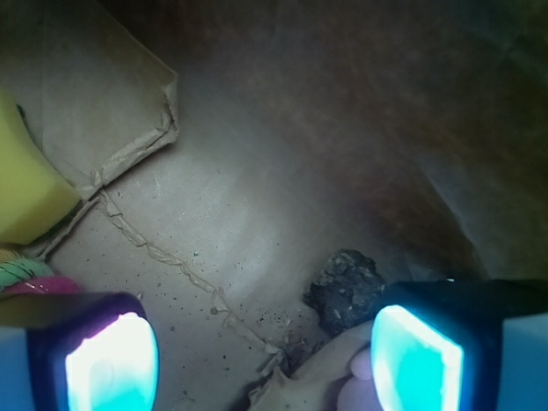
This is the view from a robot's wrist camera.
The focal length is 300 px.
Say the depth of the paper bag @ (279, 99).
13.0 centimetres.
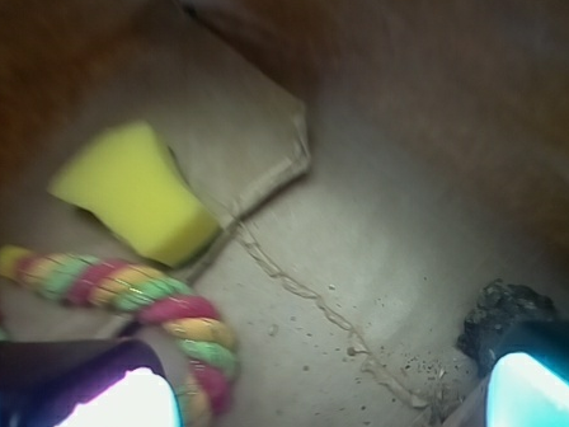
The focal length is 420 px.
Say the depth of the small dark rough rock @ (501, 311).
13.4 centimetres.
